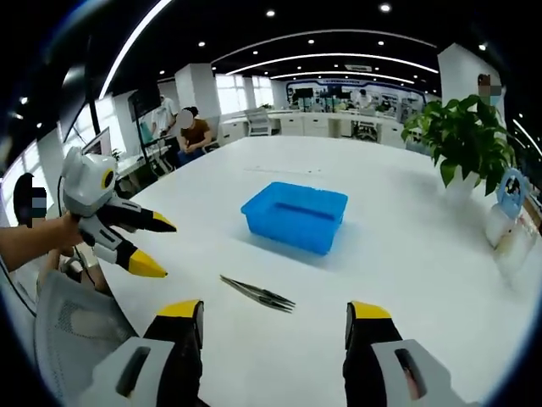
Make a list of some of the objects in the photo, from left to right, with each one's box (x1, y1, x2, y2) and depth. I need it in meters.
- computer monitor: [128, 82, 162, 122], 1.181 m
- gray mesh chair: [202, 116, 220, 153], 2.041 m
- black tweezers: [220, 275, 296, 313], 0.227 m
- white office cabinet: [223, 121, 247, 143], 3.165 m
- blue plastic bin: [241, 182, 348, 255], 0.357 m
- gray mesh chair: [245, 108, 272, 137], 2.739 m
- white office cabinet: [280, 117, 304, 136], 2.506 m
- computer monitor: [295, 88, 313, 98], 4.234 m
- white office cabinet: [303, 116, 330, 137], 2.363 m
- computer monitor: [328, 85, 342, 98], 3.997 m
- white office cabinet: [379, 123, 406, 149], 1.851 m
- gray mesh chair: [406, 140, 431, 156], 2.289 m

